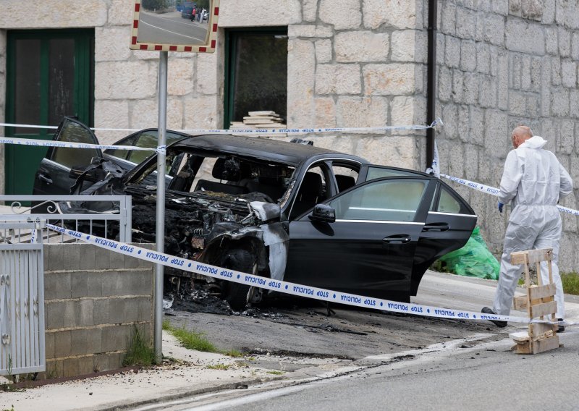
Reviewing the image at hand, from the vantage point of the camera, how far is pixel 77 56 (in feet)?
115

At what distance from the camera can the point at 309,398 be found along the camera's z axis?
14.4 meters

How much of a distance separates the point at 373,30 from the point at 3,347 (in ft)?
54.7

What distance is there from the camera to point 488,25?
33.5m

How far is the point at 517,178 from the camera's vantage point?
20.8 metres

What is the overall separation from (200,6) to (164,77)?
635mm

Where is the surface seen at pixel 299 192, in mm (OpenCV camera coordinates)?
(97, -133, 22437)

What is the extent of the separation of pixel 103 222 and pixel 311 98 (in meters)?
11.6

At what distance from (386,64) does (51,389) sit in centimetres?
1634

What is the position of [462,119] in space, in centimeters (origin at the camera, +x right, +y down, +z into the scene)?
(250, -125, 3256)

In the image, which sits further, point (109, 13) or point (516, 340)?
point (109, 13)

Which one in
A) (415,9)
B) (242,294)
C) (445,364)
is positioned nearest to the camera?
(445,364)

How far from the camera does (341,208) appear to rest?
71.2 ft

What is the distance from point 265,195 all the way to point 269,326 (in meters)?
2.02

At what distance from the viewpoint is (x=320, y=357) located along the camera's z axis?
18.2 meters

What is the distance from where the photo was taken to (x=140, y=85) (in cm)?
3359

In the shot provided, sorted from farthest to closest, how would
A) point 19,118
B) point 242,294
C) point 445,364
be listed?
1. point 19,118
2. point 242,294
3. point 445,364

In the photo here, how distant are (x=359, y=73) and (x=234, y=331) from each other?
1209 centimetres

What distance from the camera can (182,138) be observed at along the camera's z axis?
2503 centimetres

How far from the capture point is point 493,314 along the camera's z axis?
21016 millimetres

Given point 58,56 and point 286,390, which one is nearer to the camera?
point 286,390

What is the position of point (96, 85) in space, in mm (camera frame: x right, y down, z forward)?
(-2928, -1818, 34219)

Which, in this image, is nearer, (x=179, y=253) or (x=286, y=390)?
(x=286, y=390)
